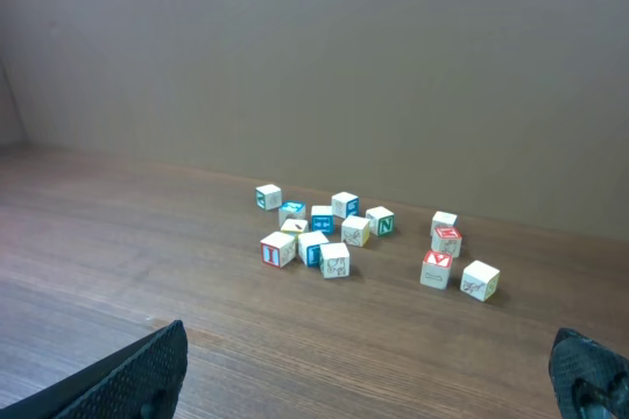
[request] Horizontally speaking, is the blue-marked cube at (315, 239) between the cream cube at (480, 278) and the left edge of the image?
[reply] yes
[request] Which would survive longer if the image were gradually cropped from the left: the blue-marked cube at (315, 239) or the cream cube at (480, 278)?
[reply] the cream cube
